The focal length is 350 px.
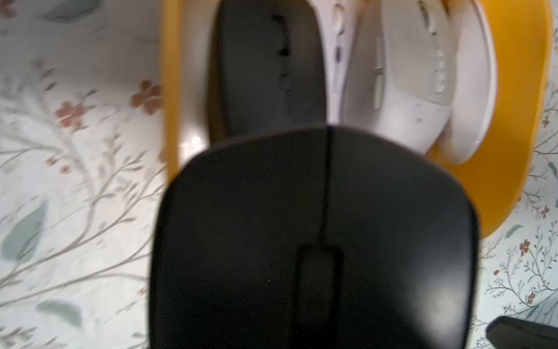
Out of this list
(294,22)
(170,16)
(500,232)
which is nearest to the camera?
(170,16)

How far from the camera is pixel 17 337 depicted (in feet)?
0.597

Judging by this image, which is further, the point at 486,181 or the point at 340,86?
the point at 486,181

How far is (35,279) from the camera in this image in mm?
179

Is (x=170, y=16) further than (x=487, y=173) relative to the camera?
No

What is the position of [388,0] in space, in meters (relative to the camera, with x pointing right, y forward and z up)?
(0.056, 0.172, 0.083)

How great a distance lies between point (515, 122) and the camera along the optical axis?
23.5cm

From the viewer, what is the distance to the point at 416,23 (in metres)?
0.171

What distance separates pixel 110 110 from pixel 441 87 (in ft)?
0.552

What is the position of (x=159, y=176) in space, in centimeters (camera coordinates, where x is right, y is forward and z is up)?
(-6.4, 19.3, 0.0)

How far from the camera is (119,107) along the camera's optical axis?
176mm

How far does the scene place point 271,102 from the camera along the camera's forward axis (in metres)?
0.147

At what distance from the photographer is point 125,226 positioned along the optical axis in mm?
192

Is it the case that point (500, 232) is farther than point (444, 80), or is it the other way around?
point (500, 232)

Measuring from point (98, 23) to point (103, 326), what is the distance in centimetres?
14.7

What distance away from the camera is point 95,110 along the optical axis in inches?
6.78

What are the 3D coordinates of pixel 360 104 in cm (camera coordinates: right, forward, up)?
(4.3, 18.2, 3.5)

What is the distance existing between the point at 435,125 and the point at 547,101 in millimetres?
245

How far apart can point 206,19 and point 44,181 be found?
0.342ft

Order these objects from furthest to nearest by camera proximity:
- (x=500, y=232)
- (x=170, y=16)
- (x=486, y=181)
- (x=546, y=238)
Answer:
(x=546, y=238)
(x=500, y=232)
(x=486, y=181)
(x=170, y=16)

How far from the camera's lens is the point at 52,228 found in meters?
0.177

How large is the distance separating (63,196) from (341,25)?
0.539 ft
